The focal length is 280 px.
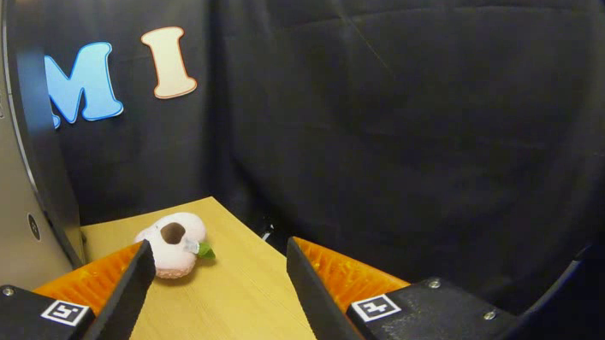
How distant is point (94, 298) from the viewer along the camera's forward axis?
75mm

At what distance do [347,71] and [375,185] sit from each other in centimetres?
38.7

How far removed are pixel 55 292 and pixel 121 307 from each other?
0.096 feet

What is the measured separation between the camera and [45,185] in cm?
25.4

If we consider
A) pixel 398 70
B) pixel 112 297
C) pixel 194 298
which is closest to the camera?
pixel 112 297

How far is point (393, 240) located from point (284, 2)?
3.090ft

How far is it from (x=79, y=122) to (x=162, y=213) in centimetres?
44.3

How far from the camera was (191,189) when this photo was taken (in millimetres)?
931

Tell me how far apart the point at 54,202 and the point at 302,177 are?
73.5 centimetres

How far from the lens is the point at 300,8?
2.389ft

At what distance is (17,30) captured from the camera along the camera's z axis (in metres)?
0.150

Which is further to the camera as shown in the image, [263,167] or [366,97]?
[263,167]

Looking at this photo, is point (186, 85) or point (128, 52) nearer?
point (128, 52)

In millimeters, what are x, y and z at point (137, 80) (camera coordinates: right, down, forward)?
(-525, -322, 710)

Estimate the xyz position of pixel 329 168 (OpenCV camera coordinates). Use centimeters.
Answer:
(8.8, -0.2, 86.7)

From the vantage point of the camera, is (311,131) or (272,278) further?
(311,131)

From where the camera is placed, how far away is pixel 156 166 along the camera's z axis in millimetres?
824

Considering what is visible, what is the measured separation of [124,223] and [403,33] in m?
1.056

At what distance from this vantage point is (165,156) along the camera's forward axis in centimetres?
83.6

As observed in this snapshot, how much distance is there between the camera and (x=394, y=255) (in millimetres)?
836

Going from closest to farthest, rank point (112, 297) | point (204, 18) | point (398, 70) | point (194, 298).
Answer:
1. point (112, 297)
2. point (194, 298)
3. point (398, 70)
4. point (204, 18)

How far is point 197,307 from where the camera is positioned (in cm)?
48.7

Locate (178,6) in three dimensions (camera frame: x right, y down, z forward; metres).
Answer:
(-0.417, -0.676, 0.740)
